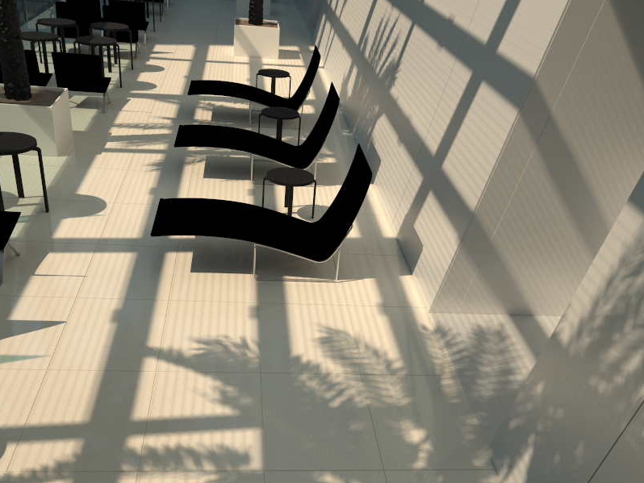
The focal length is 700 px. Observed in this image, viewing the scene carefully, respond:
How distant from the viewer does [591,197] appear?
20.8ft

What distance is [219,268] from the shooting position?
7161 mm

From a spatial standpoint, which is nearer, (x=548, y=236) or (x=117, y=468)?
(x=117, y=468)

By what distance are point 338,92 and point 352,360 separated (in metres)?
8.91

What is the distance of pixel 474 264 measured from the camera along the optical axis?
653 centimetres

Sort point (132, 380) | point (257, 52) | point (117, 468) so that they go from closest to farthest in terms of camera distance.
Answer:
1. point (117, 468)
2. point (132, 380)
3. point (257, 52)

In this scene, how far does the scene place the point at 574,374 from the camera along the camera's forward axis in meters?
4.19

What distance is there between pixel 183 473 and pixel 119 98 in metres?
9.31

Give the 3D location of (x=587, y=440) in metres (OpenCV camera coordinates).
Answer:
(1.52, 1.13, 3.88)

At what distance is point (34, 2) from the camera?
47.3ft

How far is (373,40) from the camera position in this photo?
12.0m

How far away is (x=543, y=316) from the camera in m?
6.84

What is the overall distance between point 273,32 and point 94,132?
6838 mm

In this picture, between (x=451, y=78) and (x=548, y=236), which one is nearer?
(x=548, y=236)

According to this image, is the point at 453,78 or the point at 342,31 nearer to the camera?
the point at 453,78

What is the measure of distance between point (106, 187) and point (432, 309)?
448 centimetres

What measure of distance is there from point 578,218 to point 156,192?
501 centimetres

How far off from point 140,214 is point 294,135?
3.94 metres

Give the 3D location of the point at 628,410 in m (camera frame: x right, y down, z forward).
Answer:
(1.63, 0.90, 3.63)

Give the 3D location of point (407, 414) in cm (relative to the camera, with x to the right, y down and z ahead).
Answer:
(65, 131, 524)

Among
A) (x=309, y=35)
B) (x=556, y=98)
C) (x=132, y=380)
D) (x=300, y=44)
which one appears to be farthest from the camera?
(x=309, y=35)

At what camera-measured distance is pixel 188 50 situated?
16.7 metres

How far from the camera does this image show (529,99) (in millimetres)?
5930
